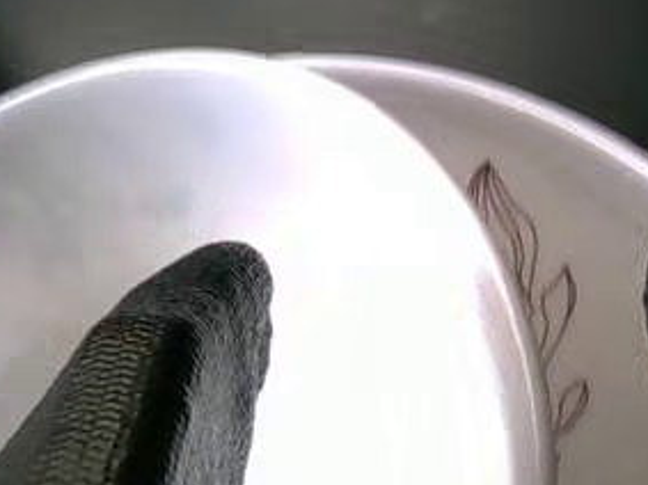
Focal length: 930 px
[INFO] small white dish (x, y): (21, 303)
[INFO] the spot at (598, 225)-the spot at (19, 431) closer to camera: the spot at (19, 431)
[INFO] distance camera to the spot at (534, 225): 5.6 inches
